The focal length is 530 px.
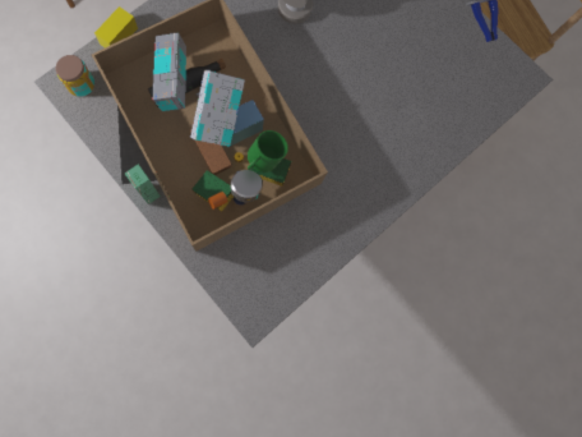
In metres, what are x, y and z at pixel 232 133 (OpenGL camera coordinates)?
(-0.158, 0.231, -1.419)

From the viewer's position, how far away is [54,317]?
2095 mm

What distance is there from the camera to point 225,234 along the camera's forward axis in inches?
56.57

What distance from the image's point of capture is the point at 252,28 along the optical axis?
158.3cm

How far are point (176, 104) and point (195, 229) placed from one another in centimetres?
34.5

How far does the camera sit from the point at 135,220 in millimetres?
2197

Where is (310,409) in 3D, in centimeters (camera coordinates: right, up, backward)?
(7.5, -74.3, -212.2)

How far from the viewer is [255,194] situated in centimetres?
137.5

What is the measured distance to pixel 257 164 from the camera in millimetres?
1403

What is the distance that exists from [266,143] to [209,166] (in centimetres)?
16.9

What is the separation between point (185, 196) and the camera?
146.5 centimetres

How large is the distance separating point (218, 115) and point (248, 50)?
0.242m

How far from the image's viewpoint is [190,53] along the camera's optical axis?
1.548m

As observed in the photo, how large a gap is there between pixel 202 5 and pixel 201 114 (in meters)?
0.353

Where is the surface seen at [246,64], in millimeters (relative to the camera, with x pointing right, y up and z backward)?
(-131, 460, -1556)

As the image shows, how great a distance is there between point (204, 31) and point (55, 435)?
5.253 ft

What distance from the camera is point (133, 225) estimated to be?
86.31 inches
